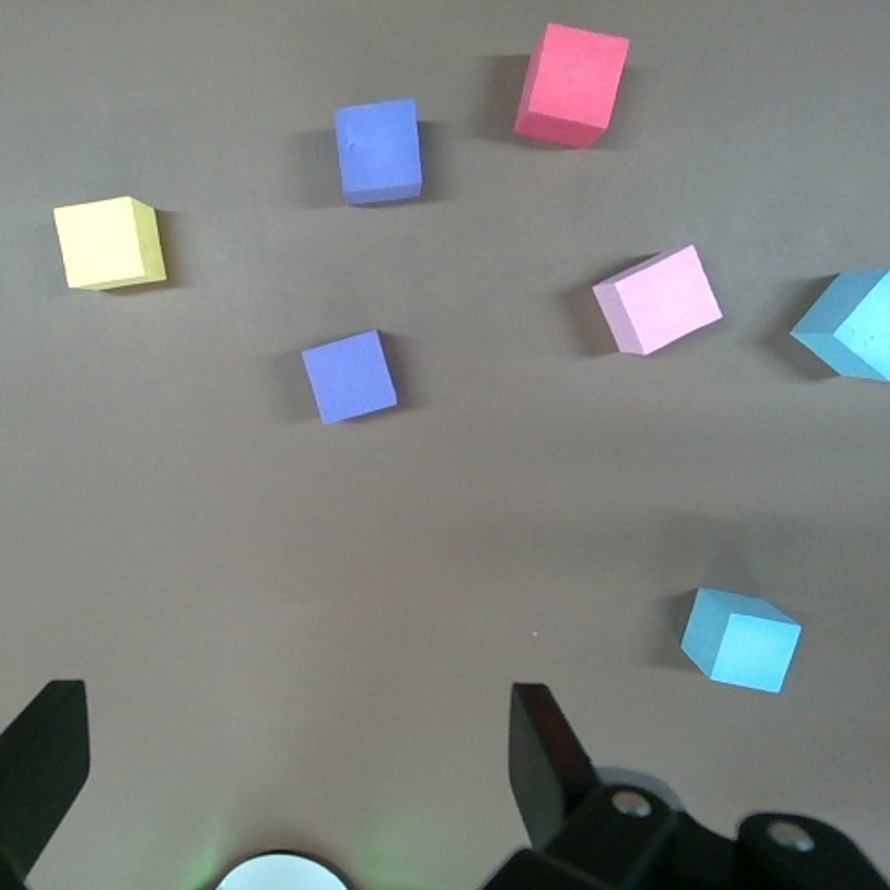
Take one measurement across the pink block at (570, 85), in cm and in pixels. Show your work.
Physical size ≈ 6.5 cm
Opposite edges: (526, 74), (614, 96)
Size in pixels = √((614 - 526)² + (96 - 74)²) = 91 px
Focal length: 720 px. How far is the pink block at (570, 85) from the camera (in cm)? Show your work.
Depth = focal length × physical size / size in pixels = 720 × 6.5 / 91 = 51.4 cm
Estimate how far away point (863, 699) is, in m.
0.646
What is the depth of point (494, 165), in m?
0.583
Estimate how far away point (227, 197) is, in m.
0.597
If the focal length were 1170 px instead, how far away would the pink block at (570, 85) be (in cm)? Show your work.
Depth = focal length × physical size / size in pixels = 1170 × 6.5 / 91 = 83.6 cm
